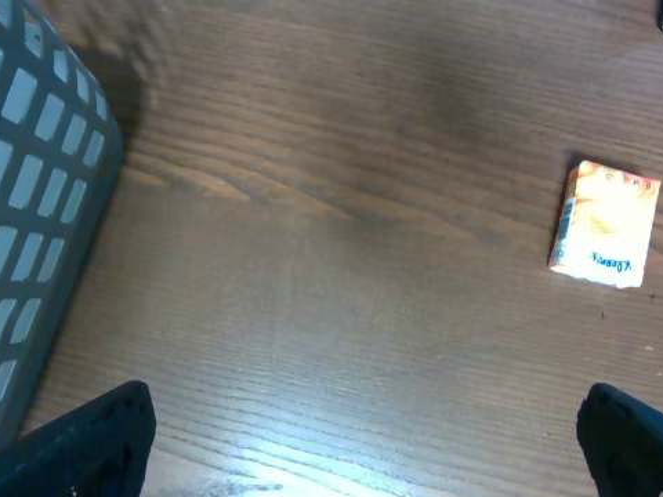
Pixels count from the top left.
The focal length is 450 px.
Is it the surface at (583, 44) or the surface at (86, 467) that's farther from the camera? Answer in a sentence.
Between the surface at (583, 44) and the surface at (86, 467), the more distant from the lens is the surface at (583, 44).
